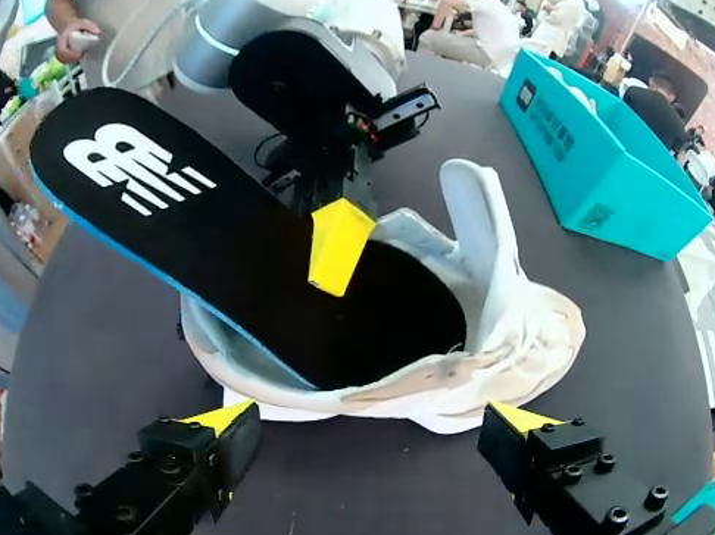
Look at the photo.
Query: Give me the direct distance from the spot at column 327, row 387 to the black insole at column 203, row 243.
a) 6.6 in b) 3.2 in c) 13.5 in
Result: b
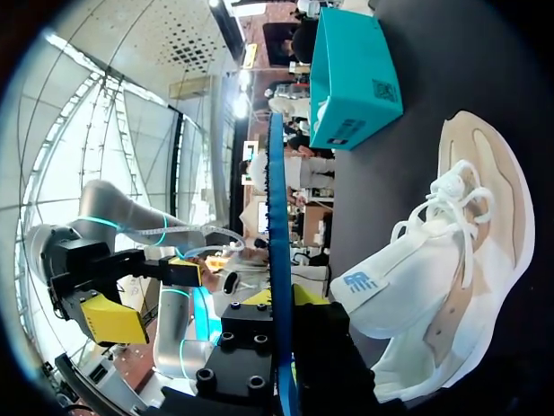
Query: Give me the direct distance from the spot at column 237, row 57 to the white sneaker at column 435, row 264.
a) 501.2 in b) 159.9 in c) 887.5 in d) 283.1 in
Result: d
